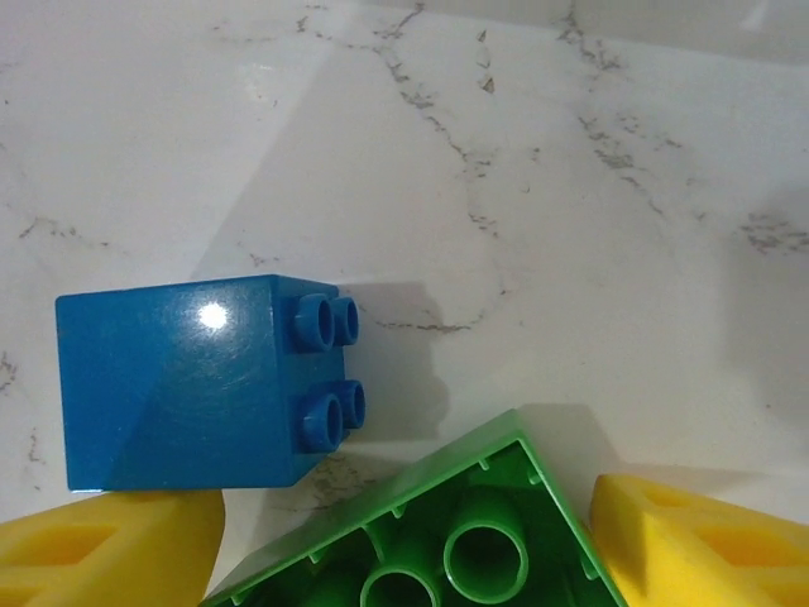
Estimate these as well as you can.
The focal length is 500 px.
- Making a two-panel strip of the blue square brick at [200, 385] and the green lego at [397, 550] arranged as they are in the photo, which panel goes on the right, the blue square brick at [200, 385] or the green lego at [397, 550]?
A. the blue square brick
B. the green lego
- B. the green lego
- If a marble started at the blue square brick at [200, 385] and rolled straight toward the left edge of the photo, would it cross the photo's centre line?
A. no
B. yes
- A. no
